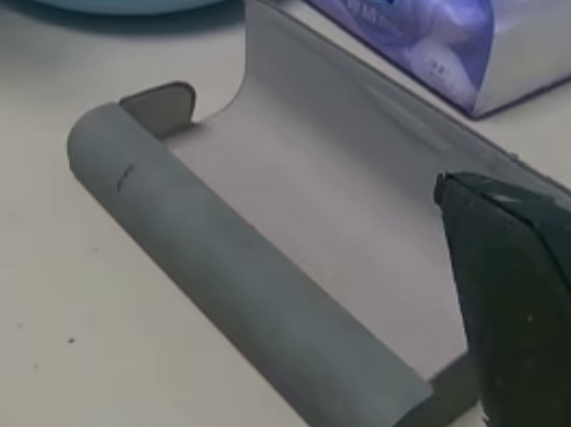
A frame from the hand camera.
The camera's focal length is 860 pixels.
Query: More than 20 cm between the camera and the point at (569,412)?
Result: no
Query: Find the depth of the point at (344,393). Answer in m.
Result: about 0.229 m
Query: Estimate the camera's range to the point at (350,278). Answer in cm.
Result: about 27.9 cm
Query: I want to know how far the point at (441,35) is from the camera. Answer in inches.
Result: about 13.8 in
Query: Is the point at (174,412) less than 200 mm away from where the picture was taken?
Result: no
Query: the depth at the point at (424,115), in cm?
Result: about 27.6 cm
